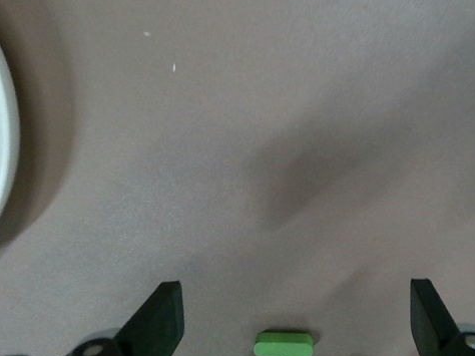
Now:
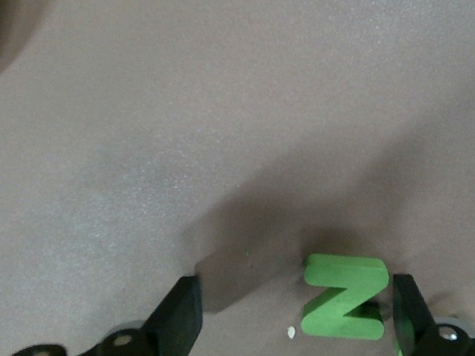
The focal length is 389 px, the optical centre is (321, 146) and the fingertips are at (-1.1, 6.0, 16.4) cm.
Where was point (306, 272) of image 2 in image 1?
[255, 347]
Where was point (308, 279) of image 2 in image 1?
[256, 352]
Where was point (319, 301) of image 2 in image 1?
out of view
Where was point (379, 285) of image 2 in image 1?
[306, 355]
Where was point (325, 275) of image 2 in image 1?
[269, 349]
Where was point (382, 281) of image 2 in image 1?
[308, 352]
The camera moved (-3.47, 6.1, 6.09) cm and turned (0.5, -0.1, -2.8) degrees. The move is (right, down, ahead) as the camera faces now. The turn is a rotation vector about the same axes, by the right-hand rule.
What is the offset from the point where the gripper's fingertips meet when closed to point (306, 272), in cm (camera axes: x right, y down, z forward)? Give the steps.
In image 1: (255, 347)
Lens distortion: small
With the camera's turn undone = (255, 347) rotated by (-0.5, 0.1, 2.8) degrees = (246, 348)
Disparity in y = 348 - 272 = 76 px
Pixels from centre = 348 - 146 = 202 px
Depth = (focal length · move down - pixels from centre · move ahead) / disparity = (389 · 6.1 - 202 · 6.09) / 76 = (2372.9 - 1230.18) / 76 = 1142.72 / 76 = 15.0 cm
Right of the camera = (x - centre x) · depth / focal length = (306 - 321) · 15.0 / 389 = -0.6 cm
Down from the camera = (y - centre y) · depth / focal length = (272 - 146) · 15.0 / 389 = 4.9 cm
From the fingertips = (right, down, depth) - fingertips = (-0.6, 4.9, 15.0) - (-1.1, 6.0, 16.4) = (0.5, -1.1, -1.4) cm
Between the fingers? maybe
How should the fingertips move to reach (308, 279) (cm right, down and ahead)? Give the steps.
In image 1: (256, 352)
Lens distortion: small
With the camera's turn undone = (256, 352) rotated by (-0.5, 0.1, 2.8) degrees = (246, 353)
Disparity in y = 353 - 279 = 74 px
Pixels from centre = 353 - 146 = 207 px
Depth = (focal length · move down - pixels from centre · move ahead) / disparity = (389 · 6.1 - 207 · 6.09) / 74 = (2372.9 - 1260.63) / 74 = 1112.27 / 74 = 15.0 cm
Right of the camera = (x - centre x) · depth / focal length = (308 - 321) · 15.0 / 389 = -0.5 cm
Down from the camera = (y - centre y) · depth / focal length = (279 - 146) · 15.0 / 389 = 5.1 cm
From the fingertips = (right, down, depth) - fingertips = (-0.5, 5.1, 15.0) - (-1.1, 6.0, 16.4) = (0.6, -0.9, -1.4) cm
Between the fingers? yes
